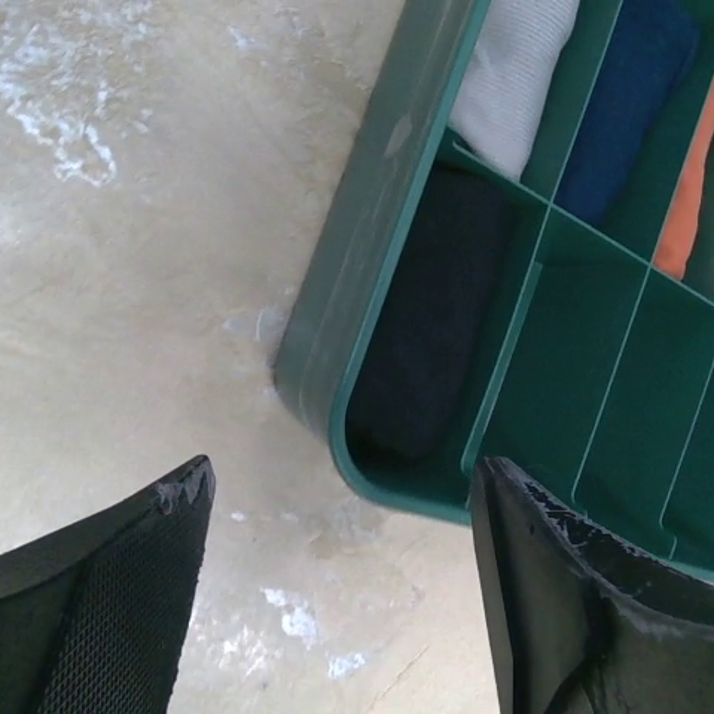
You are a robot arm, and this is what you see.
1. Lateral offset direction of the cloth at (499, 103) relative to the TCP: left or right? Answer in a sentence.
Relative to my fingers, the cloth at (499, 103) is on my right.
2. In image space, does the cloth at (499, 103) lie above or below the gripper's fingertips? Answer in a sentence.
The cloth at (499, 103) appears above the gripper's fingertips in the image.
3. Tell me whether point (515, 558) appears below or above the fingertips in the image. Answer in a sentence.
Point (515, 558) appears below the fingertips in the image.
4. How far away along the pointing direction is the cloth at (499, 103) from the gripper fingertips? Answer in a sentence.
The remaining forward travel before the fingers are even with the cloth at (499, 103) is 142 mm.
